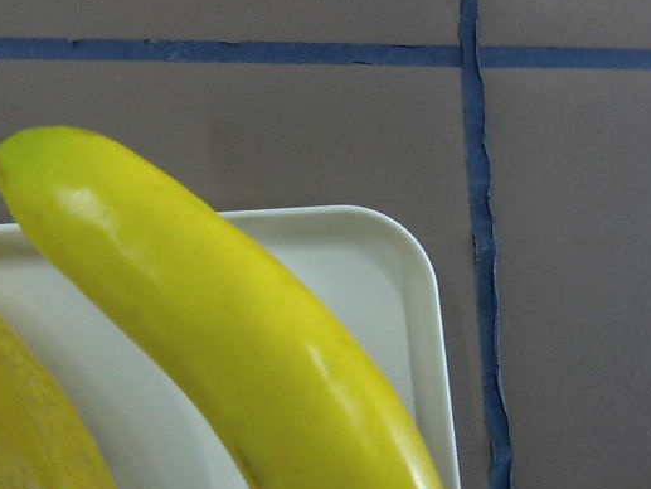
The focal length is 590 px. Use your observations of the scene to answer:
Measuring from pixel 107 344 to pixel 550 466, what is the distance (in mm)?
174

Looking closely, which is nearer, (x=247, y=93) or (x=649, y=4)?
(x=247, y=93)

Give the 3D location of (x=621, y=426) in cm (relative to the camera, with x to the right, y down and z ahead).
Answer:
(11.6, 7.1, 22.6)

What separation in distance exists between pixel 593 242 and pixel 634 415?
7.0 cm

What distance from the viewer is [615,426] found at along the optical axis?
225 mm

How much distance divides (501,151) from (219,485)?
0.567ft

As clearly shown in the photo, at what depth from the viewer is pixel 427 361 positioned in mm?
221

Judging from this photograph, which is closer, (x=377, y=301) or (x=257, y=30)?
(x=377, y=301)

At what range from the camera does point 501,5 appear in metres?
0.261

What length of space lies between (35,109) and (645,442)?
275 mm

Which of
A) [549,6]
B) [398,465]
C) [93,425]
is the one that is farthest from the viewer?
[549,6]

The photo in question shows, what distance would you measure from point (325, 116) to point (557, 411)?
0.491 feet

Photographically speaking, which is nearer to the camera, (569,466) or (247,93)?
(569,466)

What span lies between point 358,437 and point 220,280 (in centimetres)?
4.2

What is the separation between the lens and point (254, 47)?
25.0 centimetres

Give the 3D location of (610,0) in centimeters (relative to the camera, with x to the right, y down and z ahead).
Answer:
(12.7, -10.9, 26.5)

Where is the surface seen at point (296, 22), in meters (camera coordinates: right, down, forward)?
(-0.012, -0.095, 0.254)

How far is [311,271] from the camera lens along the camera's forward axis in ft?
0.748

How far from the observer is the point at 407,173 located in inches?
9.52

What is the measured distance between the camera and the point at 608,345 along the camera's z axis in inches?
9.14

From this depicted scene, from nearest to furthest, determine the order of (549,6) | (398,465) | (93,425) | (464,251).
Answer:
1. (398,465)
2. (93,425)
3. (464,251)
4. (549,6)

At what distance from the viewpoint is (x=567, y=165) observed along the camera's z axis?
24.7cm

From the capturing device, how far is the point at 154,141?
0.238 m
